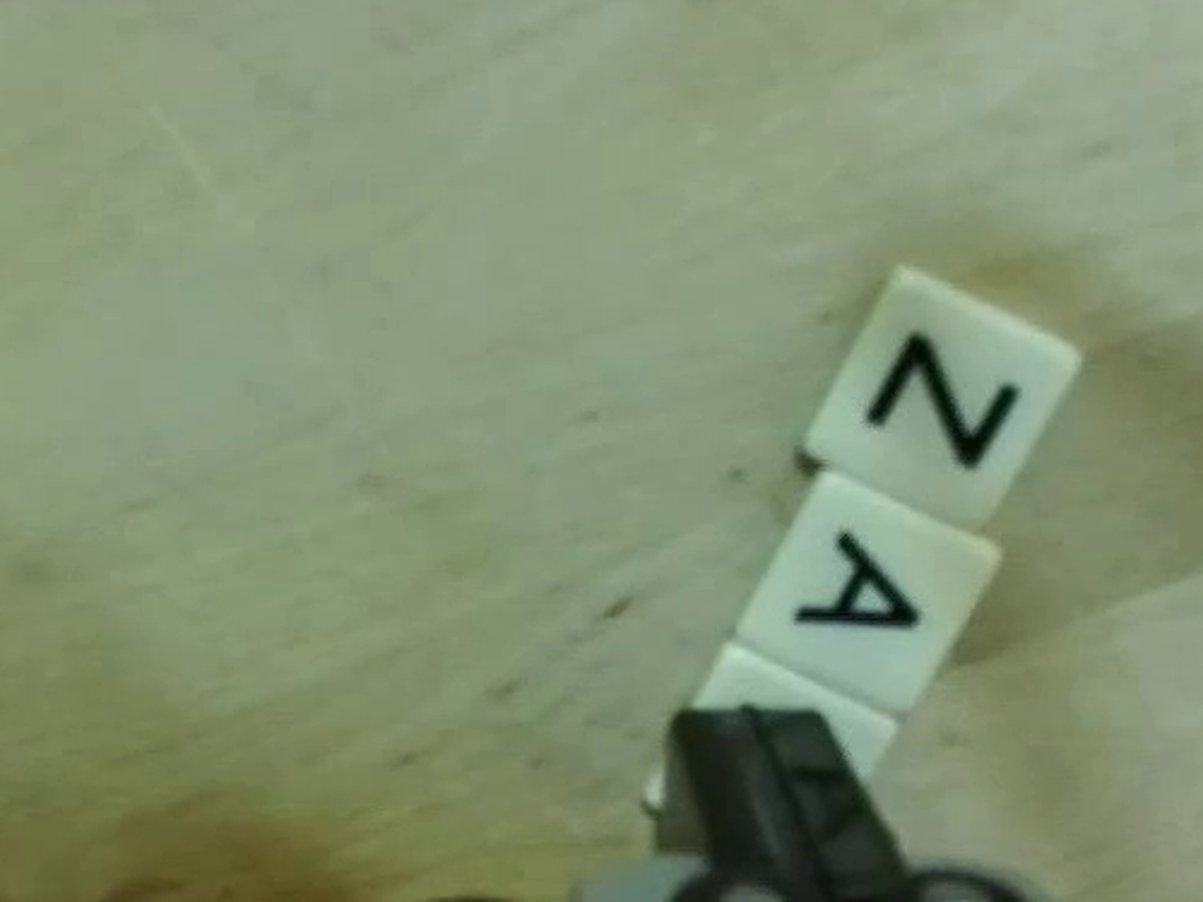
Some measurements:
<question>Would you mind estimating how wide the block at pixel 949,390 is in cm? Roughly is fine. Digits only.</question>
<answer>2</answer>
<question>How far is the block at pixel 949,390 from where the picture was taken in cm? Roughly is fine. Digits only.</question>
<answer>16</answer>
